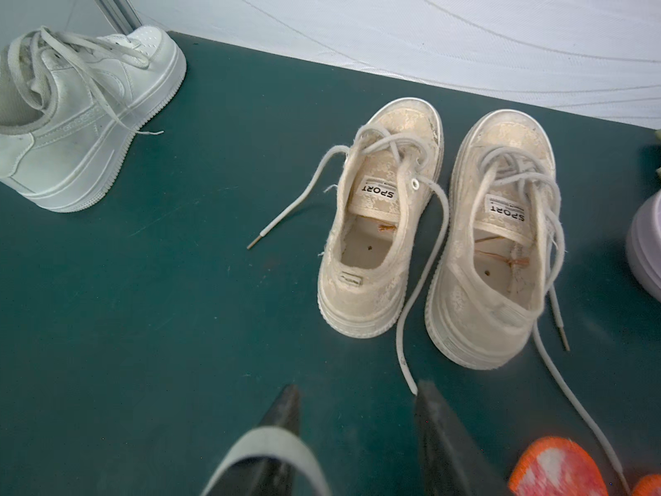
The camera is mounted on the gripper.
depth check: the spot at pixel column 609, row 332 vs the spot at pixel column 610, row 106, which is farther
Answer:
the spot at pixel column 610, row 106
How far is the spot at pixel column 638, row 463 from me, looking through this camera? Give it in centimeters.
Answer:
19.5 cm
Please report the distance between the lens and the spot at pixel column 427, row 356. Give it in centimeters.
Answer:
24.3 cm
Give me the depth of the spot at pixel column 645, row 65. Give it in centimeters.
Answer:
28.7 cm
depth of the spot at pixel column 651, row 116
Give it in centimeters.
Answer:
31.7 cm
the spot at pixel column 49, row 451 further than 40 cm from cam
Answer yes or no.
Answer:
no
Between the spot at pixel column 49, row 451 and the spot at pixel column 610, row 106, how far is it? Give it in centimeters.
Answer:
67.5 cm
